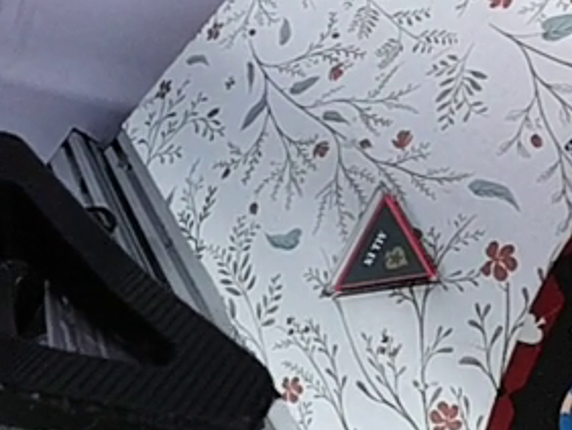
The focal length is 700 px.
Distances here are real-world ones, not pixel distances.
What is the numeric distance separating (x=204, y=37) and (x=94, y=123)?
156 mm

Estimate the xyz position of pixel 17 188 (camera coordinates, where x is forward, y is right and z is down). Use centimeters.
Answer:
(11.8, -4.8, -0.5)

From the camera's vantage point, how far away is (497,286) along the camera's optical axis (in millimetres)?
312

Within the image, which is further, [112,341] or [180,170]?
[180,170]

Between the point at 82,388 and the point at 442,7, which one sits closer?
the point at 82,388

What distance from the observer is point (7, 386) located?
0.276 feet

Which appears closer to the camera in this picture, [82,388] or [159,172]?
[82,388]

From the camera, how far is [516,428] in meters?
0.276

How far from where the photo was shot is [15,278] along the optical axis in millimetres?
137

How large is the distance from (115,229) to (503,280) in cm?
31.3

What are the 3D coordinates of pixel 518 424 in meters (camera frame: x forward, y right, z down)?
(0.275, 0.100, 0.088)

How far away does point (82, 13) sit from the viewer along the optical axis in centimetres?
57.7

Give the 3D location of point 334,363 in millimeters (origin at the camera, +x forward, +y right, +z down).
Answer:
(351, 25, 76)

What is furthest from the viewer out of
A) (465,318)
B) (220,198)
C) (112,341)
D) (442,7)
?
(220,198)

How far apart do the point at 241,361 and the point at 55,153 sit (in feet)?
1.935

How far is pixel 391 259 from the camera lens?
0.348 m

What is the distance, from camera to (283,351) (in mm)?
375

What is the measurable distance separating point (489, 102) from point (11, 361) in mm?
315

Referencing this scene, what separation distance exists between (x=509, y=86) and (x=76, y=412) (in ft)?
1.042

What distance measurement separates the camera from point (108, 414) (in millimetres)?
86

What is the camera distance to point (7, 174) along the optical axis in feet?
0.390

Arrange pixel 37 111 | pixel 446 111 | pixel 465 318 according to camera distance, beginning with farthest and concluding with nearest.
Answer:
pixel 37 111 > pixel 446 111 > pixel 465 318

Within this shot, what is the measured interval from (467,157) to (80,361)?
0.291 m
